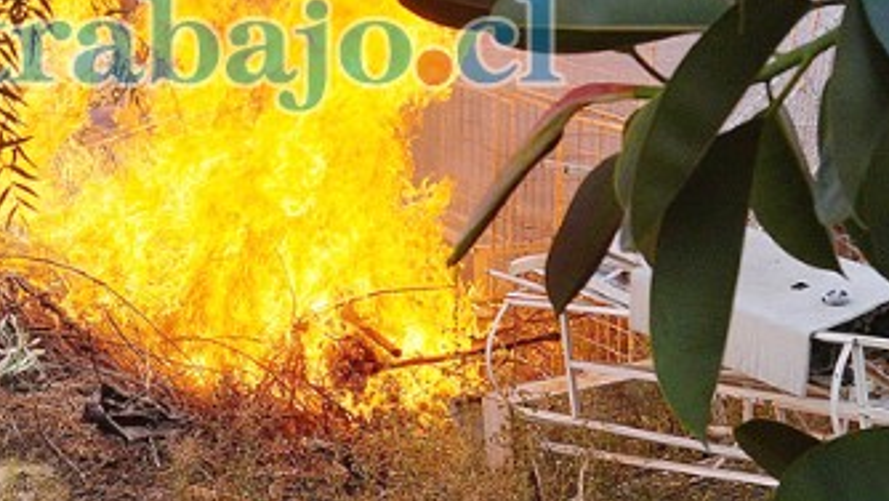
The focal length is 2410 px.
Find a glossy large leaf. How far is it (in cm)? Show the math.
Position in the image: (701, 273)
Edges: (680, 419), (727, 131)
Span in pixels = √((727 - 680)² + (419 - 131)²) = 292 px
Physical span ≈ 19.0 cm
Distance = focal length × physical span / span in pixels = 2410 × 19.0 / 292 = 156.8 cm
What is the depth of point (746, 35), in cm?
153.2
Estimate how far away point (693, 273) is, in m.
1.568
